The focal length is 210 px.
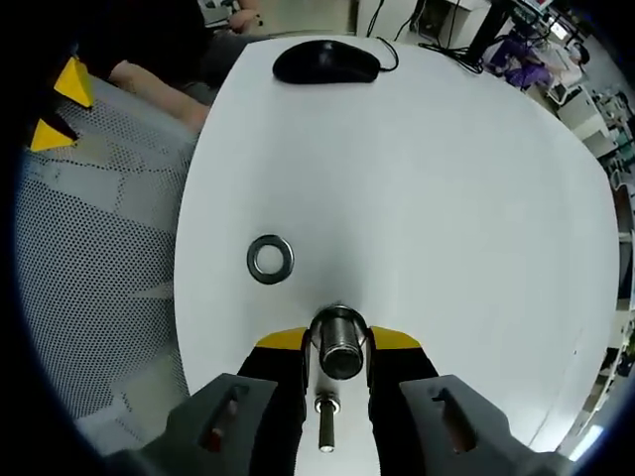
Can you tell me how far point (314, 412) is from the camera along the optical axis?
0.432 ft

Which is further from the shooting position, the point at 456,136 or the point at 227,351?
the point at 456,136

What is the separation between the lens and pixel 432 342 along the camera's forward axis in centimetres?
13.7

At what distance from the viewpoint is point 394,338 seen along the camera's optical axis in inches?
3.50

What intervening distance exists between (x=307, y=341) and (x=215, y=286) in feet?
0.321

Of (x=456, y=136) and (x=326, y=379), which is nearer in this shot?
(x=326, y=379)

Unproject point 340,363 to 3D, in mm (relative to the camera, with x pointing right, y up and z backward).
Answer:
(5, -53, -77)

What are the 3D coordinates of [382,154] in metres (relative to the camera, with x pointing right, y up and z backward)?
(0.044, 0.069, -0.158)

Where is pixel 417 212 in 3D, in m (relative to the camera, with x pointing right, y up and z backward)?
(0.068, 0.020, -0.151)

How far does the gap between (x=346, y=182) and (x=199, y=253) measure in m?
0.132

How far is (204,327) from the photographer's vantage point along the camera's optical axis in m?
0.143

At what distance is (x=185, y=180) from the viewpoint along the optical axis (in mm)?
175

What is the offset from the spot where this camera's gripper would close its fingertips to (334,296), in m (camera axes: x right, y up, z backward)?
(-0.007, 0.015, -0.017)

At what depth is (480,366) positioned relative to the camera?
0.132 metres

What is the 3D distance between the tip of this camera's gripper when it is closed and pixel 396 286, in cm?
4.6

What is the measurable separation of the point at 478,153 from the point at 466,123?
38mm

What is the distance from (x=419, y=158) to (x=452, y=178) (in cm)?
3.5

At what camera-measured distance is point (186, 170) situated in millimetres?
172

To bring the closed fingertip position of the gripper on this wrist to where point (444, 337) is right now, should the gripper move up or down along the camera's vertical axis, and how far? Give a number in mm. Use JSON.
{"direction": "down", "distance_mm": 25}

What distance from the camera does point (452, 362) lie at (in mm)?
134

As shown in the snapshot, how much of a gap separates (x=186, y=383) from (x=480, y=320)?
1.027ft

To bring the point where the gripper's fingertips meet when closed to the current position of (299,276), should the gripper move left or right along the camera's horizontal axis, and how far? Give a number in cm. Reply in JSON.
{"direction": "left", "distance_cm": 3.2}

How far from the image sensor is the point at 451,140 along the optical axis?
0.160 meters

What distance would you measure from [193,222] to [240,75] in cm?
18.3
